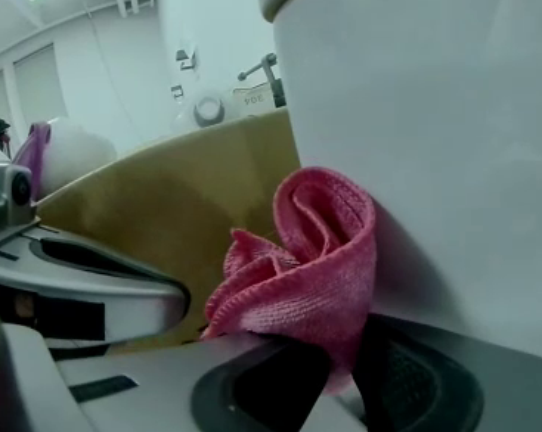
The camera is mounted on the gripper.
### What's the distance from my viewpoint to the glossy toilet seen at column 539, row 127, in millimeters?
Looks like 19mm.

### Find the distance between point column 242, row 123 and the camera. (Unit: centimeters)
20.3cm or so.

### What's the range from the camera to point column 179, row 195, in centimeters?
Maybe 20.3cm.

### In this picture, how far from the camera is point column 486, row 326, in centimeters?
About 4.8cm.

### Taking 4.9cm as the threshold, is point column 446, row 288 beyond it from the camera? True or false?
True.

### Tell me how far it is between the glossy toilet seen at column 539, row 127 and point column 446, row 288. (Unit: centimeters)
It's about 7.4cm.

